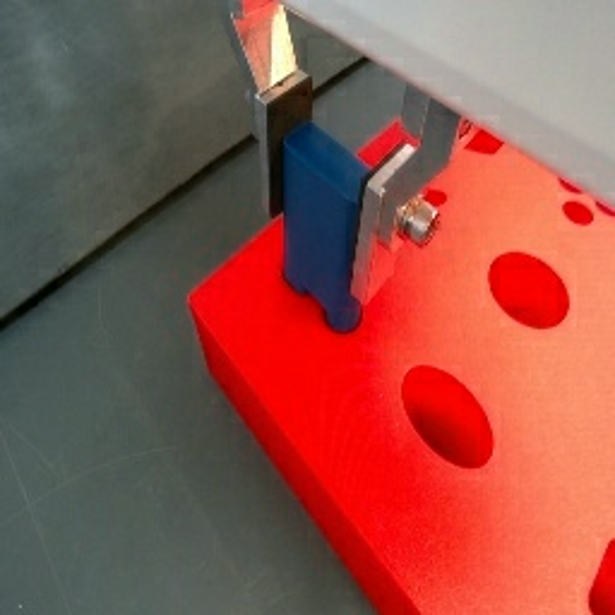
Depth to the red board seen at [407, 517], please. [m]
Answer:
That's 0.130 m.
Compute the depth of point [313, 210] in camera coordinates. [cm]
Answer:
Around 13.8 cm.
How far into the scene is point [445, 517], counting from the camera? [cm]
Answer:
Around 13.0 cm.
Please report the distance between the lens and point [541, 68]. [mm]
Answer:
60 mm, roughly.
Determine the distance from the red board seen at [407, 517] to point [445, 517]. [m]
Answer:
It comes to 0.013 m.
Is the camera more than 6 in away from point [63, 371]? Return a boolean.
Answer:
true
